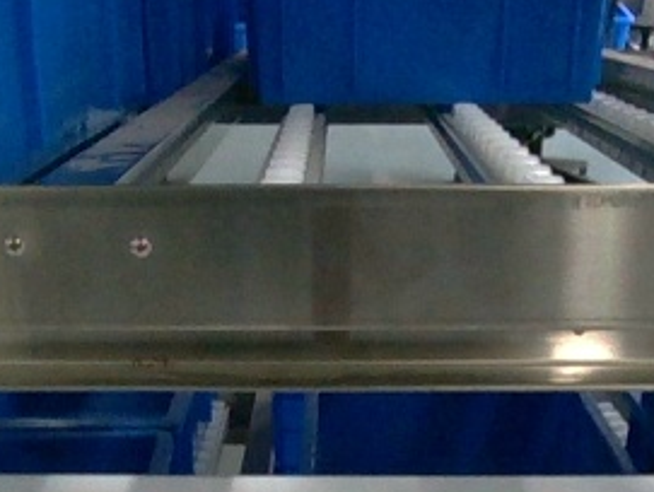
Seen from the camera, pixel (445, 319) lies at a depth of 42.3cm.
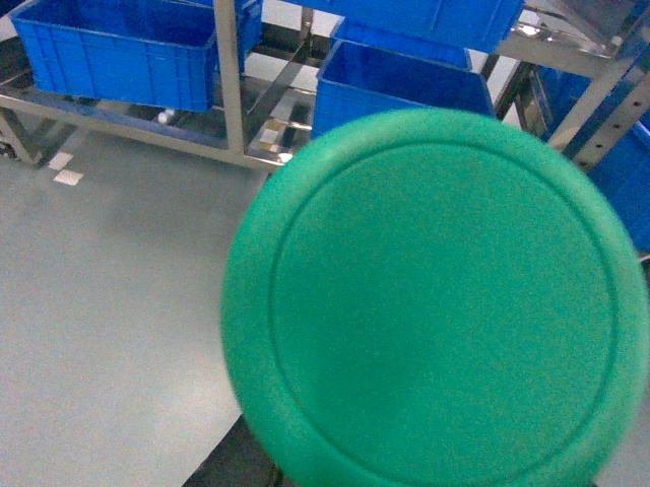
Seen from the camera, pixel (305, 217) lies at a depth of 7.3cm.
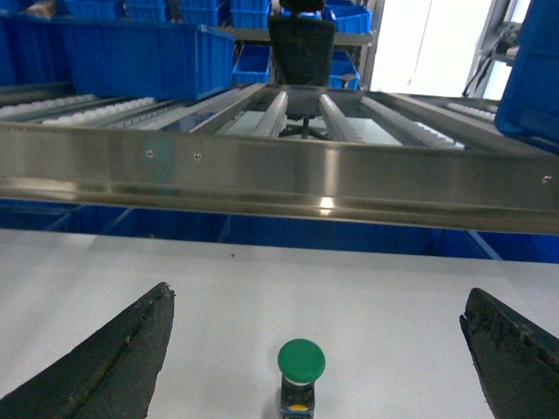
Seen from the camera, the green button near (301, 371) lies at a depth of 26.8cm.
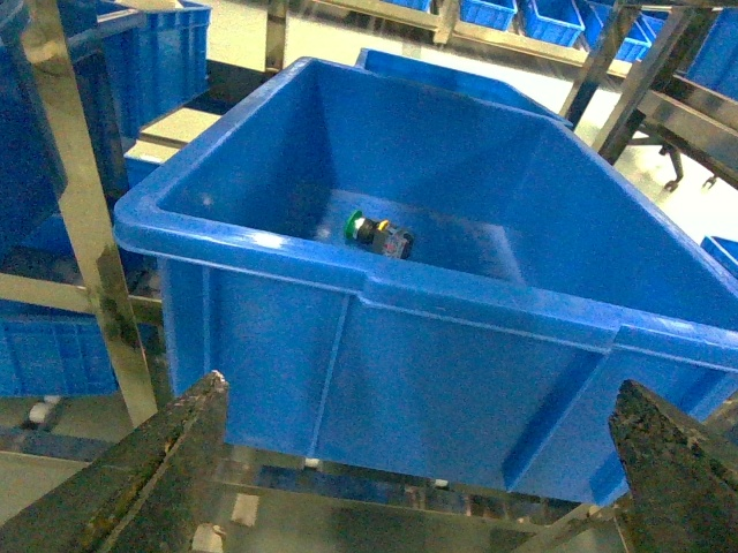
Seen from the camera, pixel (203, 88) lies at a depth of 96.8cm.
